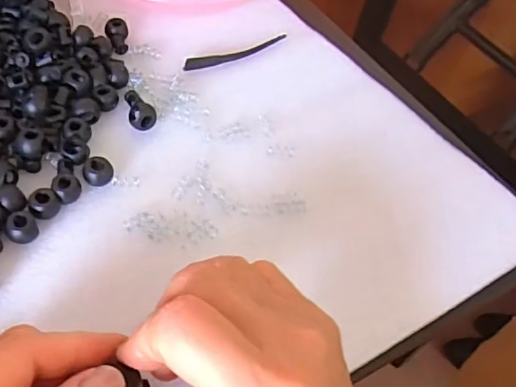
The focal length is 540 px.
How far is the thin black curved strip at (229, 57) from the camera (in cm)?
41.0
